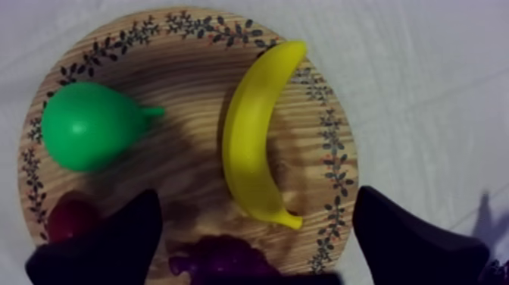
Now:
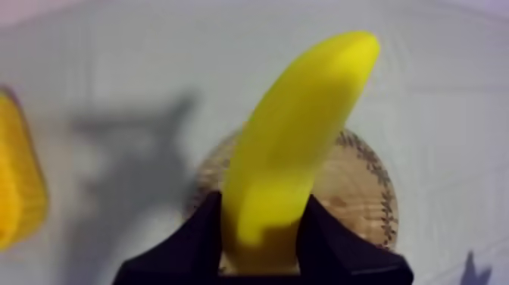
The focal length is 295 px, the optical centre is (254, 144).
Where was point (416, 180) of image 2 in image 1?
[382, 90]
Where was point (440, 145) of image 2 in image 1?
[416, 31]
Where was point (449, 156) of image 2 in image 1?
[434, 49]
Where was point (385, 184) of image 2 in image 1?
[323, 101]
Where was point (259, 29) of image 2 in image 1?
out of view
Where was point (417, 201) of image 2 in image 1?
[387, 124]
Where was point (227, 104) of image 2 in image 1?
[46, 31]
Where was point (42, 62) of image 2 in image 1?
out of view
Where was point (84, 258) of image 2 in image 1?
out of view
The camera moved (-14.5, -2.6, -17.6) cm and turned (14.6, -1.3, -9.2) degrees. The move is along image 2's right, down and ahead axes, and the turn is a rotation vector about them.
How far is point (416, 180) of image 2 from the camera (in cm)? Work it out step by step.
Same point in image 1: (382, 90)
Lens distortion: too large to triangulate
Depth by eye ≈ 45.9 cm
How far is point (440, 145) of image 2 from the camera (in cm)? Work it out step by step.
Same point in image 1: (416, 31)
Lens distortion: too large to triangulate
Depth by eye ≈ 47.9 cm
